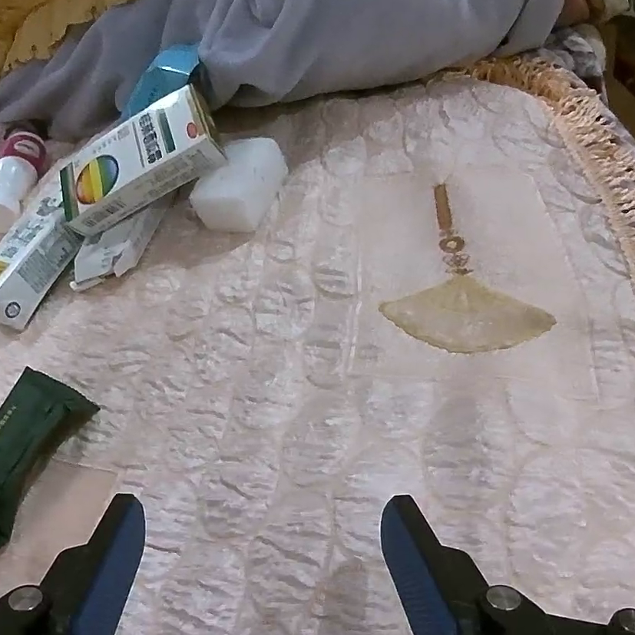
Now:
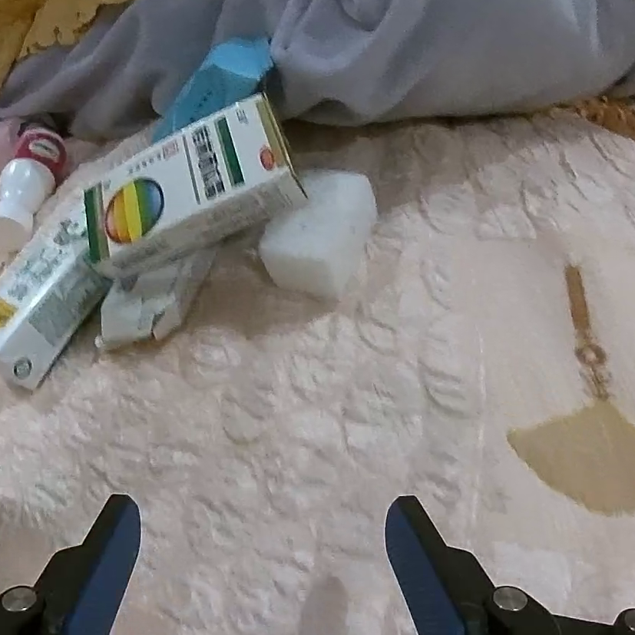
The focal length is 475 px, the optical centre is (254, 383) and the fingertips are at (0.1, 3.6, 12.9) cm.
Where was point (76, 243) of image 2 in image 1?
[54, 212]
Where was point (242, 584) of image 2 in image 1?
[174, 432]
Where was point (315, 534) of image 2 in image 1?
[231, 391]
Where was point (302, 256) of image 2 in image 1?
[221, 198]
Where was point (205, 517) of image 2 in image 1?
[150, 393]
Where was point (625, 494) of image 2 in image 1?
[483, 339]
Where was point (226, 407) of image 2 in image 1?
[168, 317]
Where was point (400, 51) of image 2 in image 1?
[295, 40]
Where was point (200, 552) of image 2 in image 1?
[145, 418]
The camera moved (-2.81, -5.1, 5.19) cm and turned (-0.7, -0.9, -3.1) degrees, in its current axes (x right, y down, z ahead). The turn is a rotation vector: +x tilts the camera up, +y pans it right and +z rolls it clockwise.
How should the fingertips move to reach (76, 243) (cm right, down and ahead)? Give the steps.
Same point in image 1: (54, 212)
Lens distortion: too large to triangulate
Depth by eye ≈ 23.8 cm
Right of the camera ≈ -9.7 cm
Down from the camera ≈ -7.7 cm
From the fingertips = (right, down, depth) - fingertips = (-9.7, -7.7, 23.8) - (0.1, 3.6, 12.9) = (-9.8, -11.3, 10.9) cm
Would closing now pinch that exact spot? no
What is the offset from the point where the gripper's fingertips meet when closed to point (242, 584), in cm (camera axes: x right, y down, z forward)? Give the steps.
Same point in image 1: (174, 432)
Lens distortion: significant, but it mostly cancels in the depth
Without the rotation = (174, 432) rotated by (0.7, 0.9, 3.1) degrees = (179, 422)
Parallax in y = 422 - 584 = -162 px
Pixels from centre = 422 - 383 = 39 px
Depth = (focal length · move down - pixels from centre · move ahead) / parallax = (475 · (-5.1) - 39 · 5.19) / (-162) = (-2422.5 - 202.41) / (-162) = -2624.91 / (-162) = 16.2 cm
Right of the camera ≈ -0.5 cm
Down from the camera ≈ 7.3 cm
From the fingertips = (right, down, depth) - fingertips = (-0.5, 7.3, 16.2) - (0.1, 3.6, 12.9) = (-0.6, 3.7, 3.3) cm
Would closing now pinch that exact spot? no
